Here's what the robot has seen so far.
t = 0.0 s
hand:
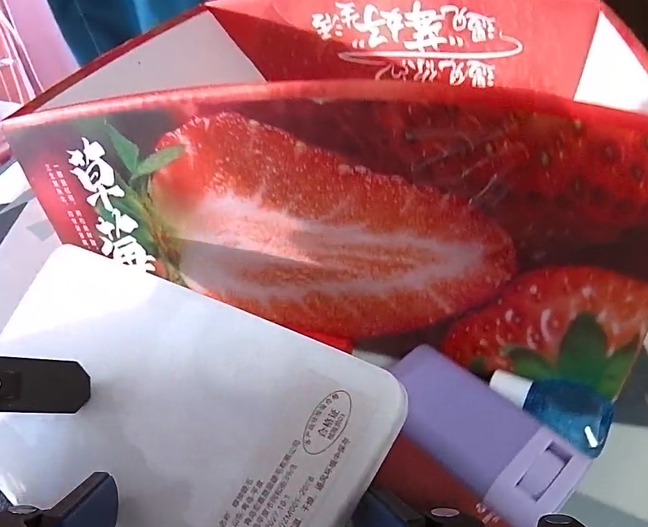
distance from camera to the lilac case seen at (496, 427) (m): 0.175
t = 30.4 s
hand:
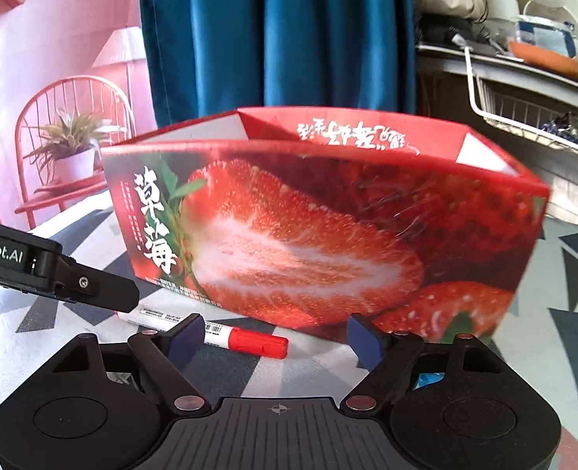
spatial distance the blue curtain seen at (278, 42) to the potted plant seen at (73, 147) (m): 0.697
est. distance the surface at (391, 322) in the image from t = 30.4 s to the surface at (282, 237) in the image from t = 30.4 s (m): 0.081
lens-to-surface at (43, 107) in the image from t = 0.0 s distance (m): 0.248
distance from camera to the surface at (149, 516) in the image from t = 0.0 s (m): 0.123
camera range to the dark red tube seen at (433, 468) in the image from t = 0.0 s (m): 0.168
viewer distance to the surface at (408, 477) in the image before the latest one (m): 0.167
